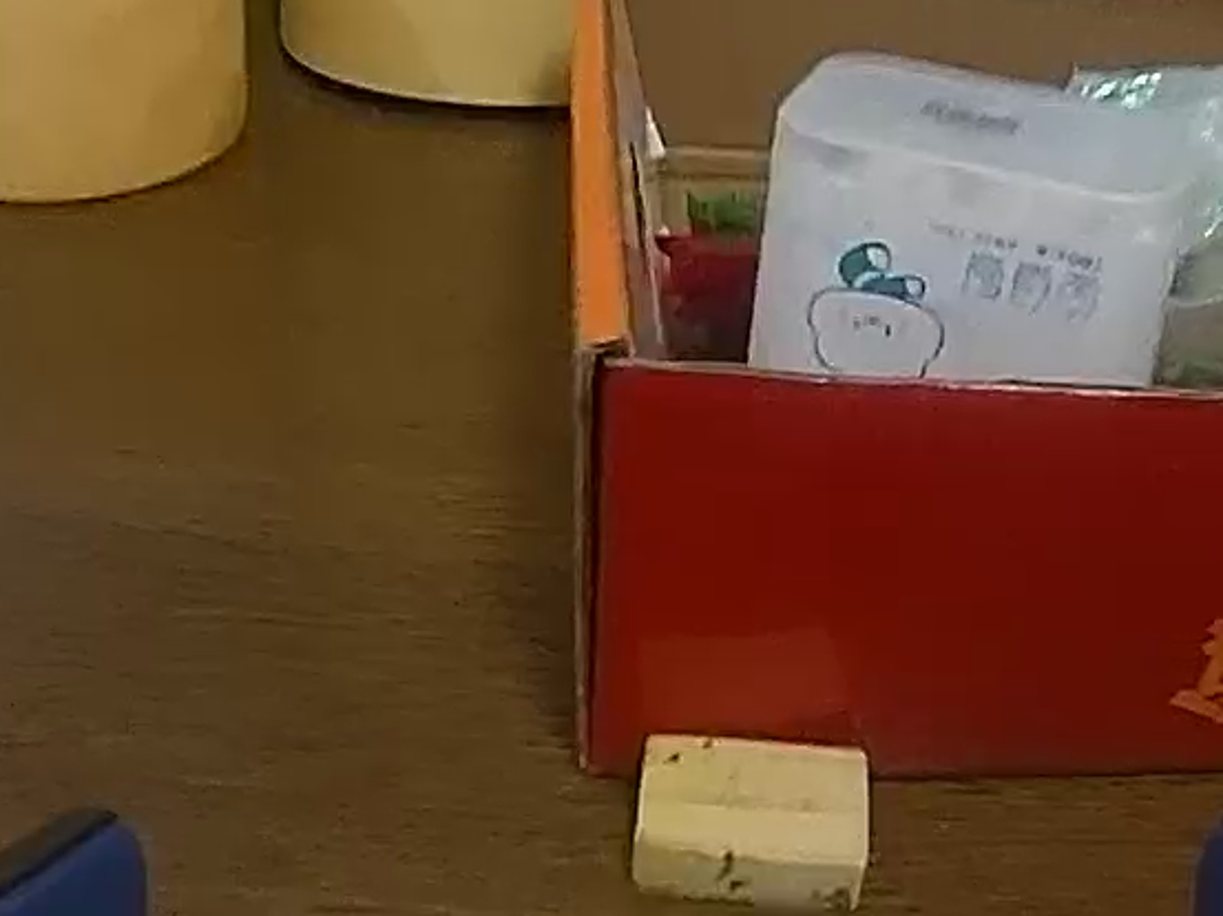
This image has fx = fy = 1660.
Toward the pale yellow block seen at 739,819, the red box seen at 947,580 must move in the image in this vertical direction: down.
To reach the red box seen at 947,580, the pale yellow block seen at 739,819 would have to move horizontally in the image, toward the right.
